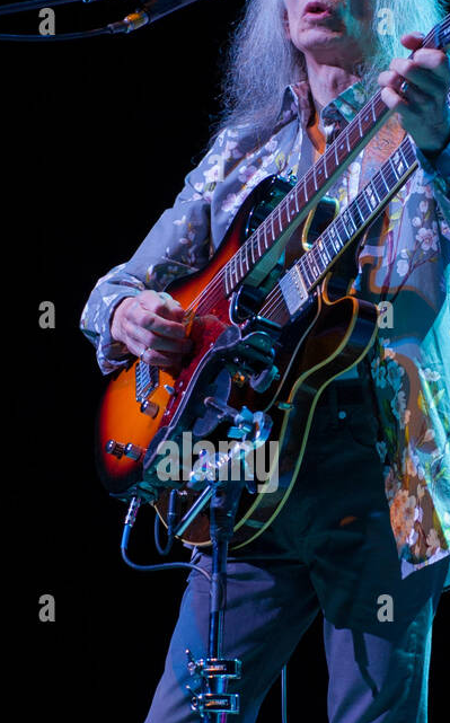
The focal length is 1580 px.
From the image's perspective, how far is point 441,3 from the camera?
332cm

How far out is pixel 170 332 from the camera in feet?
9.41

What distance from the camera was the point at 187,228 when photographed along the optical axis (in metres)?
3.11

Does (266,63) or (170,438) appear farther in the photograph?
(266,63)

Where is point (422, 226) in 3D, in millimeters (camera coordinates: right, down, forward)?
(335, -228, 2718)

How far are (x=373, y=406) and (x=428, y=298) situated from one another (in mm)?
200

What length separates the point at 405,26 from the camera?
3144 millimetres

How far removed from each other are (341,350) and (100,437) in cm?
72

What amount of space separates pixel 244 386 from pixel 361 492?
10.5 inches

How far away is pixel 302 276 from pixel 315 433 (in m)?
0.27

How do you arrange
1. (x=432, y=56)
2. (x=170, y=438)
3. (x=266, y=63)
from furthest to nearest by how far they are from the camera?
(x=266, y=63) → (x=170, y=438) → (x=432, y=56)

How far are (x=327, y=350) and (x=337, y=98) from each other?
53 cm

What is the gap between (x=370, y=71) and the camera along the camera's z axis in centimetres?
304

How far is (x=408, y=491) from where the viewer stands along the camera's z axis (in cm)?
253

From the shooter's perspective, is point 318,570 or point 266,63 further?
point 266,63

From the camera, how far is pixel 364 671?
2.54 metres

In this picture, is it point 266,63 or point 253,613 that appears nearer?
point 253,613

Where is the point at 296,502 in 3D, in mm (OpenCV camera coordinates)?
(121, 240, 2681)

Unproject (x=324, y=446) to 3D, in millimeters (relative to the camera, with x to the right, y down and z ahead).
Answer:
(170, 145, 2709)

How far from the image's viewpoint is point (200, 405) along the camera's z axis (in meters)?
2.77

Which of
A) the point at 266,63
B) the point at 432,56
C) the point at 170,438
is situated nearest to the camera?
the point at 432,56

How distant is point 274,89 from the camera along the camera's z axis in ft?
10.9

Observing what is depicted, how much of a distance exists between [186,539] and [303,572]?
0.71 feet
